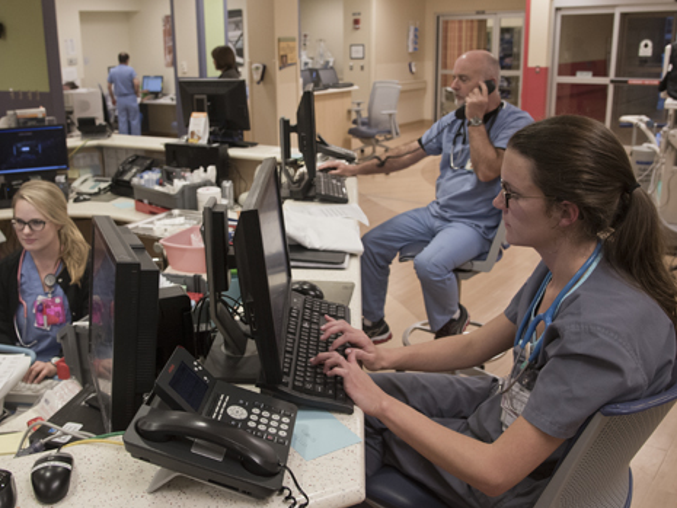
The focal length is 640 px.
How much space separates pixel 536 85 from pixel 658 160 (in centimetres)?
425

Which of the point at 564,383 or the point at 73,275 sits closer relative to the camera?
the point at 564,383

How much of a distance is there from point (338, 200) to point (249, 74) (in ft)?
13.7

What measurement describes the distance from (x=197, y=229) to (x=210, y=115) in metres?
1.95

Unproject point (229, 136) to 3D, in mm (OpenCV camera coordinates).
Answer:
(-727, -785, 4211)

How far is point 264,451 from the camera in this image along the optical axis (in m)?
1.07

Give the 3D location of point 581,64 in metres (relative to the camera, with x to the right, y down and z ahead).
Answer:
(3.44, -2.69, 9.22)

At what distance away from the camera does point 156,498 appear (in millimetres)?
1095

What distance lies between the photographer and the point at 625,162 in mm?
1315

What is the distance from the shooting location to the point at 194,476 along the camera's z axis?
3.49 ft

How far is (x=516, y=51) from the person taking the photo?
37.8 feet

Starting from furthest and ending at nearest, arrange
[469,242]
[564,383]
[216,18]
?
1. [216,18]
2. [469,242]
3. [564,383]

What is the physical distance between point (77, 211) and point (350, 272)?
7.18 ft

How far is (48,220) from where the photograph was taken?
2196 millimetres

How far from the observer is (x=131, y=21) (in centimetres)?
1256

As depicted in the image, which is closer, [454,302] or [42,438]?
[42,438]

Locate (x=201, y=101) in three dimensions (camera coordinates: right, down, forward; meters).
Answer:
(-0.89, -1.00, 4.10)

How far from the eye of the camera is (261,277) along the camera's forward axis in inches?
46.3

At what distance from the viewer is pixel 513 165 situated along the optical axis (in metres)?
1.35

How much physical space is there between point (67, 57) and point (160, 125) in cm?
244

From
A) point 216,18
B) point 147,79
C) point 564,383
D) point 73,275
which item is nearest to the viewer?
point 564,383

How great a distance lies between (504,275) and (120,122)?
7.85 m
